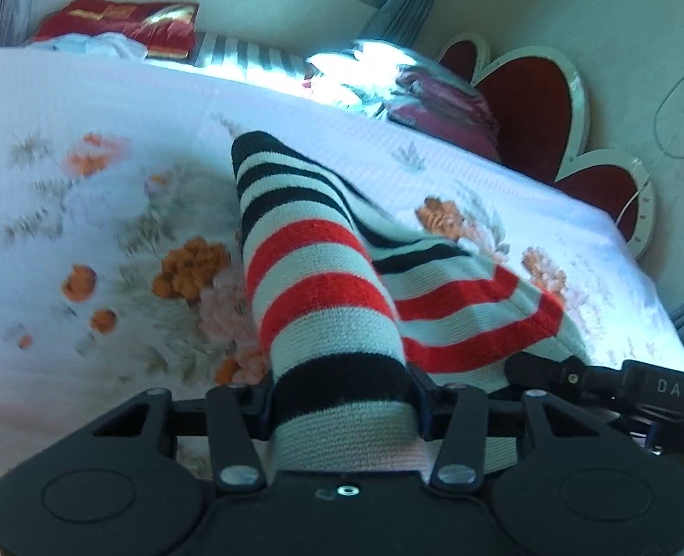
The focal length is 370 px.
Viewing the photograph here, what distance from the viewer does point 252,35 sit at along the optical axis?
1.427 meters

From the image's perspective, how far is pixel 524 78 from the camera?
121.8 cm

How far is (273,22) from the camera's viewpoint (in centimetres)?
141.3

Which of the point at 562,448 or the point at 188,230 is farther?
the point at 188,230

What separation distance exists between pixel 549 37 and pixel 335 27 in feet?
3.355

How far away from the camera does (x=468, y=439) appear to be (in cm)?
7.1

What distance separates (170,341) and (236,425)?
124 mm

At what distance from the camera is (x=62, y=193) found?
199 millimetres

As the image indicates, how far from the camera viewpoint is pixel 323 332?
0.128 metres

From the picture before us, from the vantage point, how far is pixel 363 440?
10.2 cm

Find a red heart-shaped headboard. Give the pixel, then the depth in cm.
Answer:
(531, 100), 119.7 cm

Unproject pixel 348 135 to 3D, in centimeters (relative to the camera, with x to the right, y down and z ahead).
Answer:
(0.7, -17.2, 42.2)

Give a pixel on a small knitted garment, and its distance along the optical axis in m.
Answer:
[328, 288], 0.141 m

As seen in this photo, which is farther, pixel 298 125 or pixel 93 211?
pixel 298 125

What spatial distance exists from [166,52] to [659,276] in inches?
67.82

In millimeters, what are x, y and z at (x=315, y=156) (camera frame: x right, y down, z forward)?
(-28, -124, 361)

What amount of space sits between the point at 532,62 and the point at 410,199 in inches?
52.31

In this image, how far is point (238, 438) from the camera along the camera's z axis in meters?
0.072

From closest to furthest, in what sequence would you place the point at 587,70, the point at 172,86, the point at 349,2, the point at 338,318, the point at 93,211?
the point at 338,318, the point at 93,211, the point at 172,86, the point at 587,70, the point at 349,2

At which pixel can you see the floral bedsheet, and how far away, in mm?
(86, 244), 190 mm
